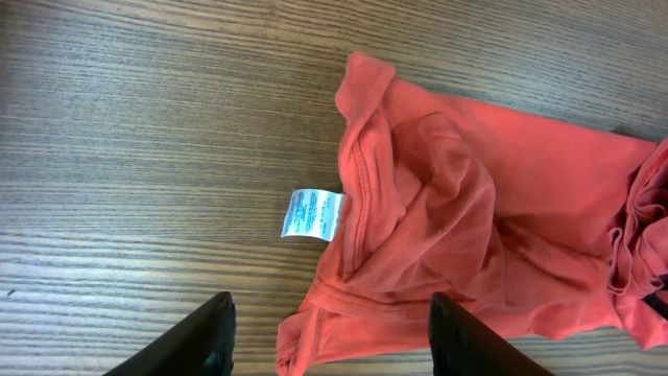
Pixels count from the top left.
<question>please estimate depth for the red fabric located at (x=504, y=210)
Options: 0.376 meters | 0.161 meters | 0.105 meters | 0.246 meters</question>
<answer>0.246 meters</answer>
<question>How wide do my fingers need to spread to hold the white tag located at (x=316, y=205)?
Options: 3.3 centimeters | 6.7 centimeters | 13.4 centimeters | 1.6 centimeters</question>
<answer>3.3 centimeters</answer>
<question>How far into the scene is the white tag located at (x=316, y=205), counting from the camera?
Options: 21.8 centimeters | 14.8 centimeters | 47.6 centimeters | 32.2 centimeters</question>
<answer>21.8 centimeters</answer>
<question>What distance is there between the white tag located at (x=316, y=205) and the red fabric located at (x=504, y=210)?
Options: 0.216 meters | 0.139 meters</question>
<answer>0.139 meters</answer>
